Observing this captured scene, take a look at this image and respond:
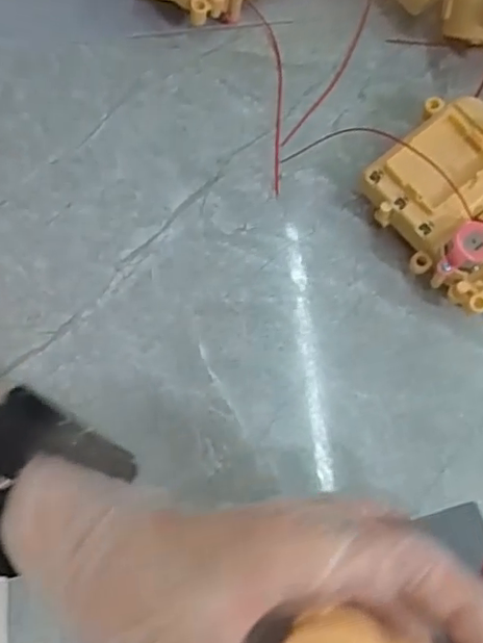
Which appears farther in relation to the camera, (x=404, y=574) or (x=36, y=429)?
(x=36, y=429)

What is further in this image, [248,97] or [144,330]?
[248,97]

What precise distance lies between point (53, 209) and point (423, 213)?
0.179 metres

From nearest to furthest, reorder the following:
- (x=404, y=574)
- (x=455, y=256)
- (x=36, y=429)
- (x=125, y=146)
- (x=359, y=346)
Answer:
(x=404, y=574) < (x=36, y=429) < (x=455, y=256) < (x=359, y=346) < (x=125, y=146)

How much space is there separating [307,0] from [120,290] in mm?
188

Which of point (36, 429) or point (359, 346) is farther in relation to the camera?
point (359, 346)

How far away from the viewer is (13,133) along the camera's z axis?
0.333m

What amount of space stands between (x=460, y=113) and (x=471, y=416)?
14.0cm

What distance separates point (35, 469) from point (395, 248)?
195mm

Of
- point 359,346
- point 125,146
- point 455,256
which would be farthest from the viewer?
point 125,146

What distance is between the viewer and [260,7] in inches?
13.34

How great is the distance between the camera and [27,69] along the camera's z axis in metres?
0.340

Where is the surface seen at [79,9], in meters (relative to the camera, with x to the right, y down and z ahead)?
(-0.089, -0.171, 0.352)

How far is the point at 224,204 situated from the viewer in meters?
0.317

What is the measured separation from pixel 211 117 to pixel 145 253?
82mm

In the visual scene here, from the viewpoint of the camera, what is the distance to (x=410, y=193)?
283mm

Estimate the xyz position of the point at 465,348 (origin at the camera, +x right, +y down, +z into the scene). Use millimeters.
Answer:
(106, 13, 295)

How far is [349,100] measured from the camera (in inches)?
12.84

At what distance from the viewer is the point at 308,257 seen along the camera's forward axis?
307 millimetres

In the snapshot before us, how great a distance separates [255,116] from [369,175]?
0.243 feet

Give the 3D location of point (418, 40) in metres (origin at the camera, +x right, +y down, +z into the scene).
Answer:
(0.095, -0.150, 0.338)

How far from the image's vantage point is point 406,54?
1.100ft

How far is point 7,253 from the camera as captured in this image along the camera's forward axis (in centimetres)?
30.8
